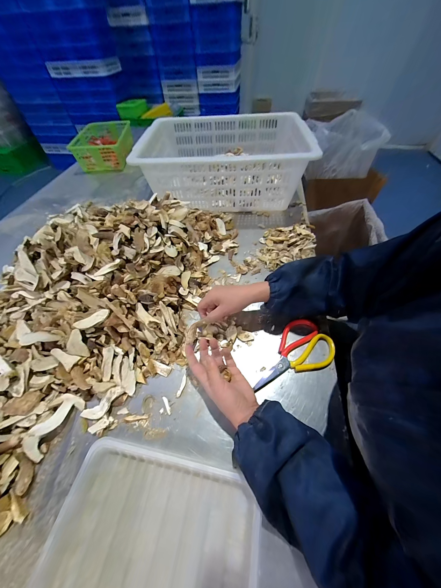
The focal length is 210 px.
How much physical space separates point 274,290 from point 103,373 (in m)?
0.360

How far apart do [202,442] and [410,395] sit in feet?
0.977

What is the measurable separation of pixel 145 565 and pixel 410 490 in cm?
33.3

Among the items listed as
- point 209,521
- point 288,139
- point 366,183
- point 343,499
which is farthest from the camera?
point 366,183

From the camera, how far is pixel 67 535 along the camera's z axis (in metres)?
0.274

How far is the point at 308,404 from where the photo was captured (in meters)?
0.371

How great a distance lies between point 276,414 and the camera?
294 millimetres

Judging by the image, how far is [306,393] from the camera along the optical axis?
1.253 ft

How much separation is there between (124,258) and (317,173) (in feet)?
3.857

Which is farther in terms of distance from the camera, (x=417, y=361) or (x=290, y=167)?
(x=290, y=167)

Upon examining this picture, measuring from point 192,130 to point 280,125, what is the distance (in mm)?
363

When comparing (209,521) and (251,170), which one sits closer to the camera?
(209,521)

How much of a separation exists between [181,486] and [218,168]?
0.724 meters

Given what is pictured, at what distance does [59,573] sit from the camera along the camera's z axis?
25.9 cm

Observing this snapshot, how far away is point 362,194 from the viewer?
1.270 metres

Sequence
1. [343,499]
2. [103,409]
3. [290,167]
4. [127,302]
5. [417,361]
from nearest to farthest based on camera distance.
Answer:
[417,361] < [343,499] < [103,409] < [127,302] < [290,167]

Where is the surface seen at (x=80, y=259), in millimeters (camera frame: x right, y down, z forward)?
(-298, -74, 437)

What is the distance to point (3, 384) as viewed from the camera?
1.152 feet

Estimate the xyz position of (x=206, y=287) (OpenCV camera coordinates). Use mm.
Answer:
(-37, -18, 534)

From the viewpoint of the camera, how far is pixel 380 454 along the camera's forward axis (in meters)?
0.208

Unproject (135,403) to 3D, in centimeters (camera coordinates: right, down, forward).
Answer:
(-15.5, 20.0, 37.7)

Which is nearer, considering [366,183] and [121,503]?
[121,503]

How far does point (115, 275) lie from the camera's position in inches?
17.06
